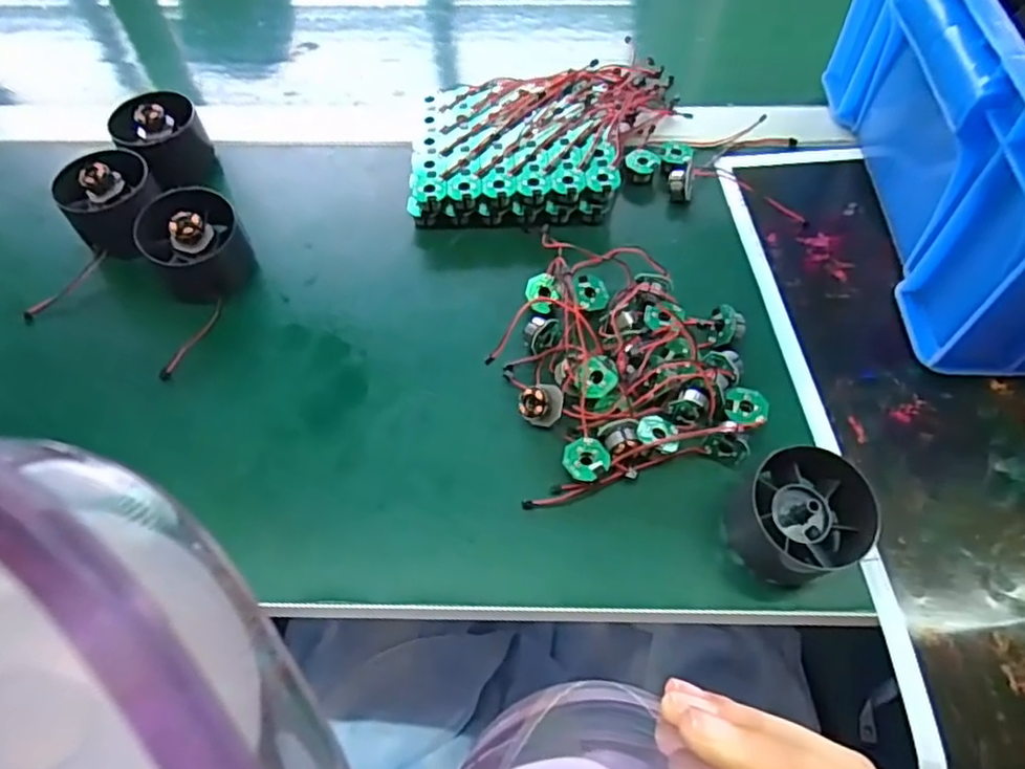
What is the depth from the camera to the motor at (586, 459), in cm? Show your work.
Edge pixels: (561, 460), (610, 460)
Actual size across the view ≈ 2.3 cm
Size in the image = 610 - 561 = 49 px
Focal length ≈ 670 px
Depth = focal length × actual size / size in the image = 670 × 2.3 / 49 = 31.4 cm
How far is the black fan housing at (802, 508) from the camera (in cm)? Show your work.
Edge pixels: (723, 519), (880, 519)
Actual size across the view ≈ 6.7 cm
Size in the image = 880 - 723 = 157 px
Depth = focal length × actual size / size in the image = 670 × 6.7 / 157 = 28.6 cm
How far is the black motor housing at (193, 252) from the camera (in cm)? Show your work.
Edge pixels: (164, 192), (225, 299)
Actual size across the view ≈ 6.8 cm
Size in the image = √((225 - 164)² + (299 - 192)²) = 123 px
Depth = focal length × actual size / size in the image = 670 × 6.8 / 123 = 37.0 cm
